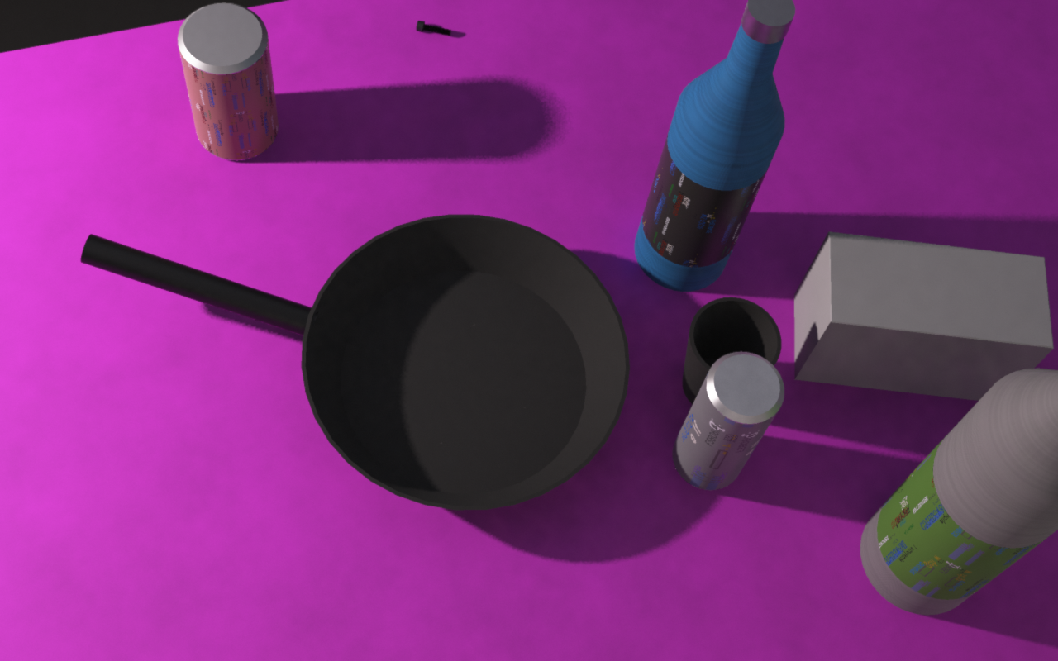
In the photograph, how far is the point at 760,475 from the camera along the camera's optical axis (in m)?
1.05

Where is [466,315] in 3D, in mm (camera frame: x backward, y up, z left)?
(-1088, 12, 48)

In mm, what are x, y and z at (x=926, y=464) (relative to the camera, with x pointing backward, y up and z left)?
(-917, -88, -259)

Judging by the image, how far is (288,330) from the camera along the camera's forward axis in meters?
1.04

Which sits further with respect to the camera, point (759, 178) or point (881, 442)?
point (881, 442)

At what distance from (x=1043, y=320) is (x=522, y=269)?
0.39 m

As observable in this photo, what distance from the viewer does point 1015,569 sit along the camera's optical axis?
3.409ft

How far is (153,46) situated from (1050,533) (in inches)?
31.39

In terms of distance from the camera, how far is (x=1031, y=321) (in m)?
1.02

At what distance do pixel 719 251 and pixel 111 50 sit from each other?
1.751 feet

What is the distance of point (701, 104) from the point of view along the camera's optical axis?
94.4 centimetres

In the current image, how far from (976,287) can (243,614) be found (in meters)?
0.57

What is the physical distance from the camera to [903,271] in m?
1.03

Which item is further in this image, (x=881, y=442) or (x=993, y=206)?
(x=993, y=206)

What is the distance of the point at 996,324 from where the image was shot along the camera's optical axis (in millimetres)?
1016

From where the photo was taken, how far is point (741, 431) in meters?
0.94

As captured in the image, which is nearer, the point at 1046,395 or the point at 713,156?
the point at 1046,395
